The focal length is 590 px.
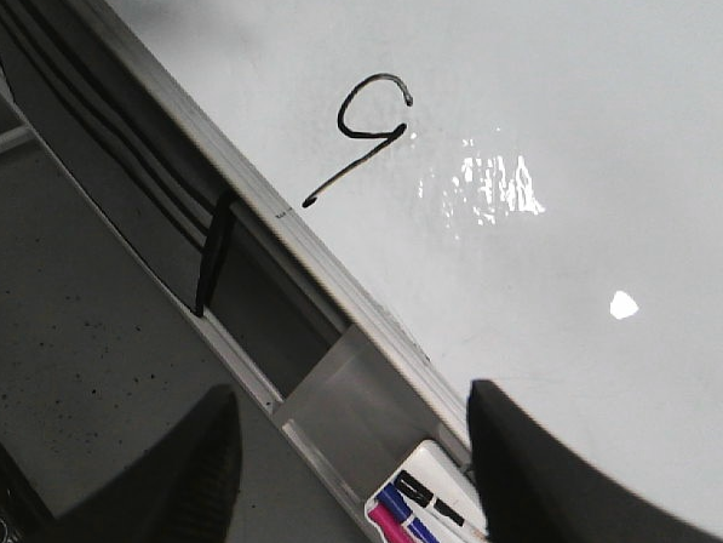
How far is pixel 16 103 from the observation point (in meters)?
0.769

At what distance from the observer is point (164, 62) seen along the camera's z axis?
398mm

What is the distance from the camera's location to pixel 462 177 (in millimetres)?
342

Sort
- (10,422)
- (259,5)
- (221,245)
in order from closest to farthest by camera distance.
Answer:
(259,5)
(221,245)
(10,422)

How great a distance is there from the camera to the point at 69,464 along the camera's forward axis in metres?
1.016

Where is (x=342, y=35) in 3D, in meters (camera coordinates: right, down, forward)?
(-0.012, -0.141, 0.353)

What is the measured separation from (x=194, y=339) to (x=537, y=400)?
0.927 m

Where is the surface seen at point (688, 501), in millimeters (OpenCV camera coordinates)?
(178, 125, 328)

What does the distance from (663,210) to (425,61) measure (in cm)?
15.1

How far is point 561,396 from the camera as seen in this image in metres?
0.343

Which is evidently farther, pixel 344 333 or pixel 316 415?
pixel 316 415

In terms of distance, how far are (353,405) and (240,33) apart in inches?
13.52

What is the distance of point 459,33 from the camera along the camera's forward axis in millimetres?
329

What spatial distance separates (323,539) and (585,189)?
954 mm

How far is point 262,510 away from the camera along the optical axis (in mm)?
1080

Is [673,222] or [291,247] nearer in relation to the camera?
[673,222]

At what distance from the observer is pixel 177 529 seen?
3.08 inches

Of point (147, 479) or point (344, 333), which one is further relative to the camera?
point (344, 333)

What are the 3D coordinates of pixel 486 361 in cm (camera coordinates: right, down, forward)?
(7.4, 5.4, 35.5)

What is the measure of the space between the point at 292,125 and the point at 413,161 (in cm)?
8.3

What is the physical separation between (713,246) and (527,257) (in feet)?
0.298

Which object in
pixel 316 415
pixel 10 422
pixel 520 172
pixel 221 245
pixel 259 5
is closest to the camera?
pixel 520 172

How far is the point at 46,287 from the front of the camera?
1.125 meters
